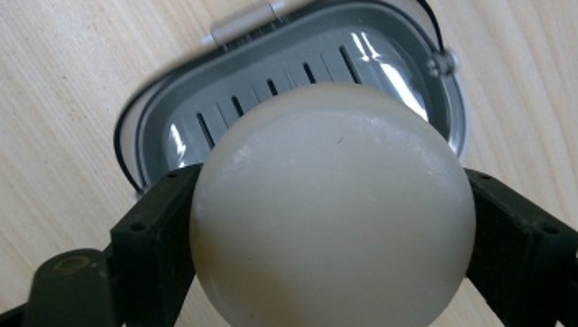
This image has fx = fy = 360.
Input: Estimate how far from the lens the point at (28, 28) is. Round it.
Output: 16 centimeters
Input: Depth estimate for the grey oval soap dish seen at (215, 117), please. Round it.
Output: 17 centimeters
